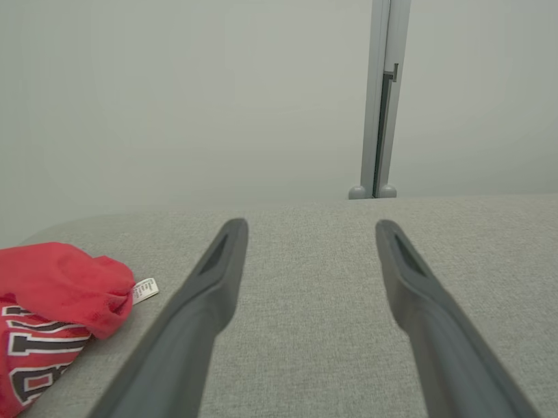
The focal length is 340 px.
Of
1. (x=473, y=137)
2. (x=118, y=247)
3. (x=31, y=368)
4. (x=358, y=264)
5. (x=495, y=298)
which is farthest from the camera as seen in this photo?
(x=473, y=137)

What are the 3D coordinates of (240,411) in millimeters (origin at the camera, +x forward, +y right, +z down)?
(204, -23, 122)

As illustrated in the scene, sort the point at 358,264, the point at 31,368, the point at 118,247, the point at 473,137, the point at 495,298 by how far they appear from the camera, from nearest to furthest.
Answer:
the point at 31,368 < the point at 495,298 < the point at 358,264 < the point at 118,247 < the point at 473,137

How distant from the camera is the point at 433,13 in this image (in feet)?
1.861

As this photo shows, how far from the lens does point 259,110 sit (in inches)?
26.75

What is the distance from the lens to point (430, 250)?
315 mm

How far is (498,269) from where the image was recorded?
0.282m

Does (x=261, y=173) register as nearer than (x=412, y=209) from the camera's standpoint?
No

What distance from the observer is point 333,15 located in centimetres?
58.6

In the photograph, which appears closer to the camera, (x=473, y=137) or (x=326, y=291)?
(x=326, y=291)

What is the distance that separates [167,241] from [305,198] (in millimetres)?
431

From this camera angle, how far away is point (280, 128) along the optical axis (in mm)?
695

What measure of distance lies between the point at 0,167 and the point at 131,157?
294 mm

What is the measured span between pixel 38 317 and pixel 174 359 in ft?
0.721

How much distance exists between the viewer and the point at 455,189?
0.734 metres

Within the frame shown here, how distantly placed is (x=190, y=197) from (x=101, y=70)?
29.9 cm

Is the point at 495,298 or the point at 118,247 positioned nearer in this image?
the point at 495,298

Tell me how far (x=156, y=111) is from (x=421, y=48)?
53.1 centimetres

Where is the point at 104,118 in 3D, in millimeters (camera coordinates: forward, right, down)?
(710, -349, -182)

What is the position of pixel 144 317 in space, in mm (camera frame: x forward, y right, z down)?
(280, -107, 86)

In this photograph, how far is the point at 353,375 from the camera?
0.699 ft

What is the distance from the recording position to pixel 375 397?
0.200 metres

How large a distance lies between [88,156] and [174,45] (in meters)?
0.307
